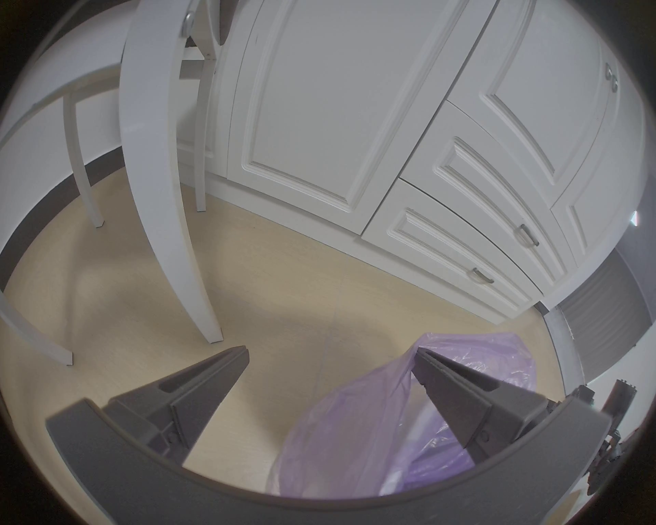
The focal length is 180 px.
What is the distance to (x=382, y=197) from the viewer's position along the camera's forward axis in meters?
0.377

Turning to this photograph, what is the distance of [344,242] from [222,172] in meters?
0.398

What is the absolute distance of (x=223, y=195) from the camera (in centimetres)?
47.4

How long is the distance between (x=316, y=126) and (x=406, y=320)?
51.4 cm

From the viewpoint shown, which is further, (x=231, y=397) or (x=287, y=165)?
(x=287, y=165)

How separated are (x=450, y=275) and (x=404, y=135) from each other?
1.342ft

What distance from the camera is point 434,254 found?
44.3 cm

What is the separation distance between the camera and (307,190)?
0.408m

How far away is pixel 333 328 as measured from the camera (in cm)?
36.4

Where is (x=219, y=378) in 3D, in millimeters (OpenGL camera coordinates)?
(-49, -52, -64)

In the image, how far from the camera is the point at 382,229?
43.2 cm

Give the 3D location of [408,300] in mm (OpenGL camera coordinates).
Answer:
(241, -112, -499)

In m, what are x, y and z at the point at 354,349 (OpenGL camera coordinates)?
(0.055, -0.181, -0.348)

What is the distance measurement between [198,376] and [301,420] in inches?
10.99

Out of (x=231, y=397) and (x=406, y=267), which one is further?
(x=406, y=267)

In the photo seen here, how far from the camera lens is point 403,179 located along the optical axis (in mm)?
338

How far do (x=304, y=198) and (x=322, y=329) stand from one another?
309 millimetres

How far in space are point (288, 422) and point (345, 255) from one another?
432 millimetres

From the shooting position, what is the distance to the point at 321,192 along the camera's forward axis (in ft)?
1.335

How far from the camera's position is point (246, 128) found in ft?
1.055

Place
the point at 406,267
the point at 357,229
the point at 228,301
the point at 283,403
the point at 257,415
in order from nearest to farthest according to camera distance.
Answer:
the point at 257,415, the point at 283,403, the point at 228,301, the point at 357,229, the point at 406,267

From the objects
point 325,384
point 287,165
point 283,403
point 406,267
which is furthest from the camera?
point 406,267

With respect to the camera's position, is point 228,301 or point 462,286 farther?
point 462,286
